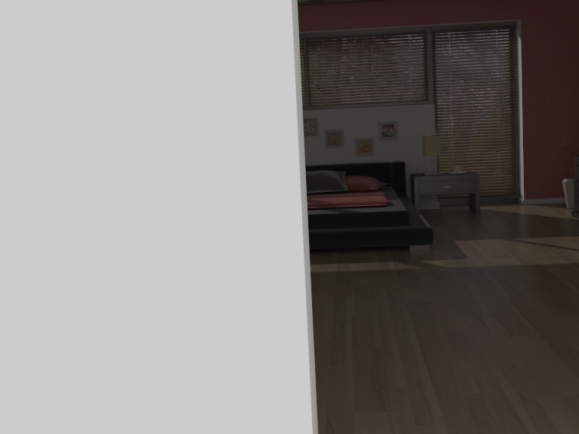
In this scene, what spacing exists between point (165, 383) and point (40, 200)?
52 centimetres

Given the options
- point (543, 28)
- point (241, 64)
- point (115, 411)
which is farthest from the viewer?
point (543, 28)

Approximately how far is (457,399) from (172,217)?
1.52 metres

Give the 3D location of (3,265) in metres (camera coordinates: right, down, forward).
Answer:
(-0.67, 0.11, 1.62)

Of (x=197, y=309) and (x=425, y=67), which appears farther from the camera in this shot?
(x=425, y=67)

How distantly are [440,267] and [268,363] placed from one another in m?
3.40

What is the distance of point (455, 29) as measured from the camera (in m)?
7.76

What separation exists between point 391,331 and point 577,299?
1.18 m

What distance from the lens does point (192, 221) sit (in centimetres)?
157

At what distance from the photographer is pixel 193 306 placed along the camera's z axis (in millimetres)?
1594

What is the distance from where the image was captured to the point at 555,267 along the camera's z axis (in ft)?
15.1

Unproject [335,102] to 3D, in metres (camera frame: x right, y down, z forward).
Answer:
(0.55, -1.36, 8.03)

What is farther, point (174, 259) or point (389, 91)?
point (389, 91)

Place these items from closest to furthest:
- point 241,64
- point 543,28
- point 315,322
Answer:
1. point 241,64
2. point 315,322
3. point 543,28

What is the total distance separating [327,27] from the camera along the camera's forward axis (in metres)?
7.69

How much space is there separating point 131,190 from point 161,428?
0.57 m

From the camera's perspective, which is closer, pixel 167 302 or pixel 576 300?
pixel 167 302

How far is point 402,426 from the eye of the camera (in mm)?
2384

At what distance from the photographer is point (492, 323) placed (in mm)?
3476

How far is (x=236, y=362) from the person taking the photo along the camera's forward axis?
1605 millimetres

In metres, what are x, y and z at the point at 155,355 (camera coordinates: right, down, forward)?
(-0.31, 0.32, 1.62)

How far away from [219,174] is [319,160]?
6.31 meters

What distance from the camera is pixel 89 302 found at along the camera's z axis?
5.29ft
